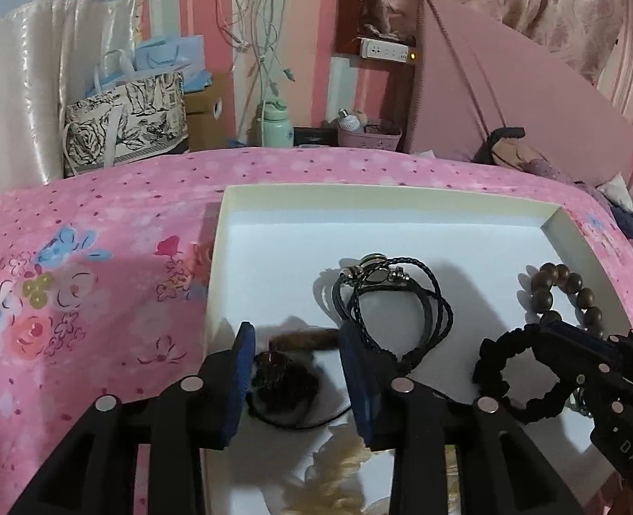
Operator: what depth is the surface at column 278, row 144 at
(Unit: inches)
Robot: approximately 32.3in
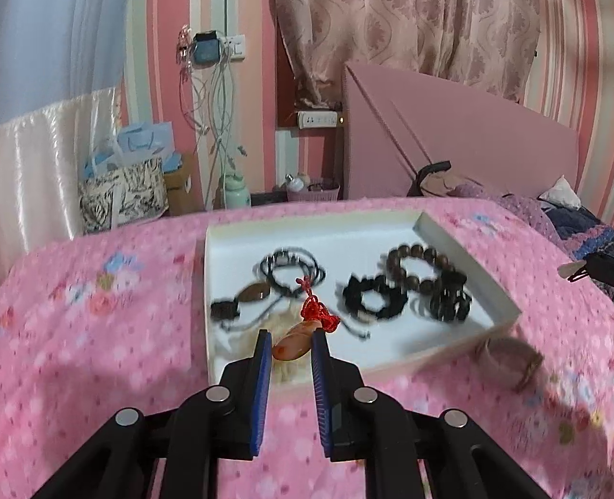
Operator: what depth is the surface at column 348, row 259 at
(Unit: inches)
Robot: approximately 15.1in
